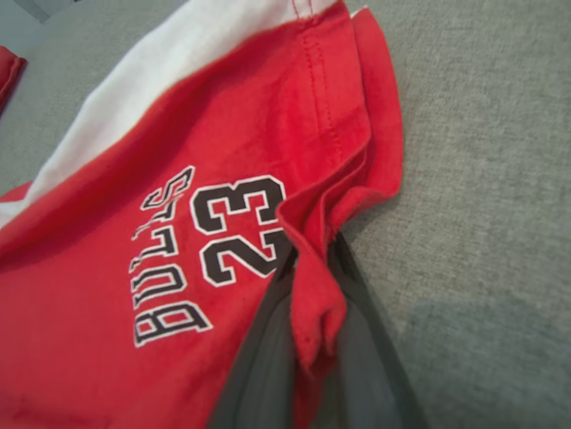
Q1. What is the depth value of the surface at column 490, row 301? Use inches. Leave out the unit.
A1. 2.7

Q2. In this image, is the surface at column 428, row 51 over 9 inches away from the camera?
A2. no

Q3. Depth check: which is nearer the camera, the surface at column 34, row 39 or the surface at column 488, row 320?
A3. surface at column 488, row 320

